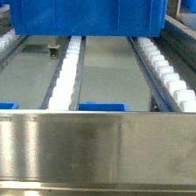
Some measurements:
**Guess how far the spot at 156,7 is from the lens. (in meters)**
0.728 meters

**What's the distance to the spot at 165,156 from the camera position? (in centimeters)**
29.4 centimeters

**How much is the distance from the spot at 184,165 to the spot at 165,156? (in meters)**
0.018 meters

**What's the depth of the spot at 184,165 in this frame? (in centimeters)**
29.6 centimeters

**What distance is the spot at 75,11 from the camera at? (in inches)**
28.9 inches

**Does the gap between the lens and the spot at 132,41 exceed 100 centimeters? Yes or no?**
no

